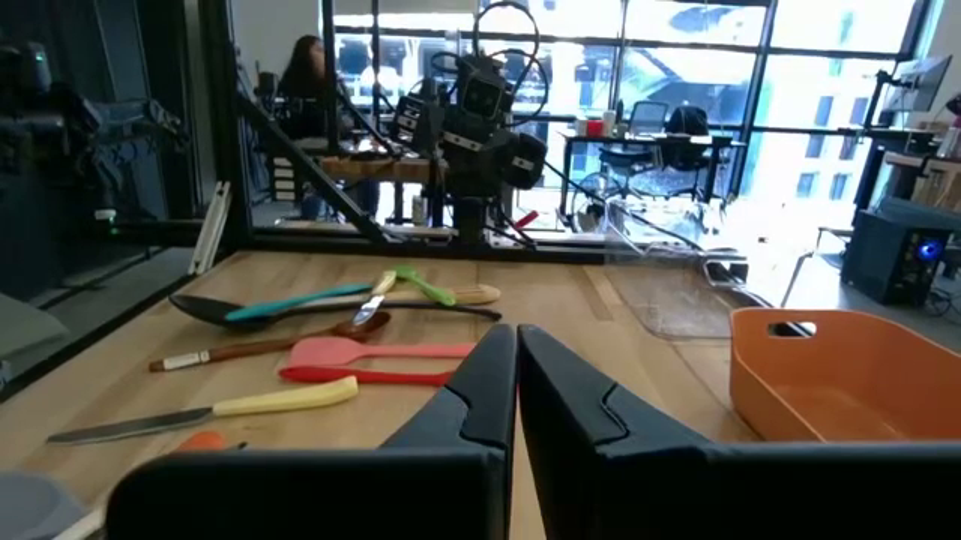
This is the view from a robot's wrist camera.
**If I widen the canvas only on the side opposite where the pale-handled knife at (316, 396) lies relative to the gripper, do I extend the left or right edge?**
right

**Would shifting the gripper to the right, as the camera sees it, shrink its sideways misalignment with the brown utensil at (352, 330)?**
no

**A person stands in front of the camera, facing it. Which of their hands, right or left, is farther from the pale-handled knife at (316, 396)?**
left

